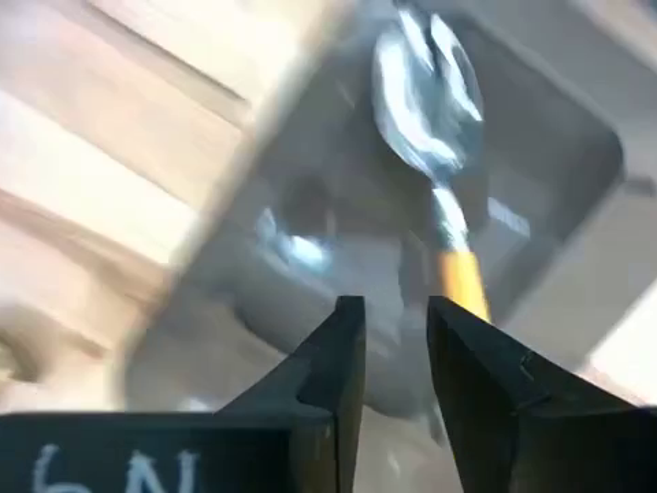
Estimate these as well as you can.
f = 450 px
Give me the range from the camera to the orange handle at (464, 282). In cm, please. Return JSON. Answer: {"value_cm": 17.5}
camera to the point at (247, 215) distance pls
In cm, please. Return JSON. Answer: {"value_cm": 21.4}
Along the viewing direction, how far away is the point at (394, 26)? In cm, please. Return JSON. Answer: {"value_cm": 18.7}
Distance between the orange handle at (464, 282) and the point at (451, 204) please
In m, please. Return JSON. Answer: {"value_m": 0.041}
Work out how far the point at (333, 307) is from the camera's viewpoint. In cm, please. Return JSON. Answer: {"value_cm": 22.2}
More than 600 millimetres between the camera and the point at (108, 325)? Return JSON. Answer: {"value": false}
